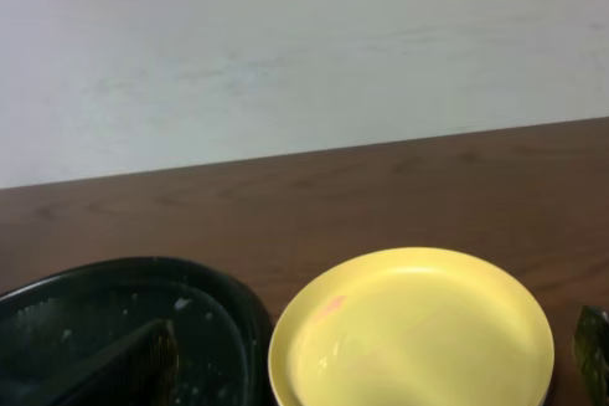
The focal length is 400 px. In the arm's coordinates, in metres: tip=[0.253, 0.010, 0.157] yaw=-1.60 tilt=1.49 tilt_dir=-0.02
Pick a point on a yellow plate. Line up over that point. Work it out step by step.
Yellow plate: at (412, 338)
Going straight down, the gripper lands: below the image
Error right in the image ≈ 0.011 m
Error up in the image ≈ 0.139 m
Image right, in the arm's axes = (cos(yaw), sin(yaw)) = (cos(-1.60), sin(-1.60)) = (-0.029, -1.000)
Image up, in the arm's axes = (-sin(yaw), cos(yaw)) = (1.000, -0.029)
Move = error right × image right + error up × image up = 0.011 × (-0.029, -1.000) + 0.139 × (1.000, -0.029) = (0.139, -0.015) m
Goal = tip + move = (0.253, 0.010) + (0.139, -0.015) = (0.392, -0.005) m
Length of the move = √(0.139² + (-0.015)²) = 0.140 m
Lined up to begin with (within 0.02 m)? 0.140 ≥ 0.02, so no
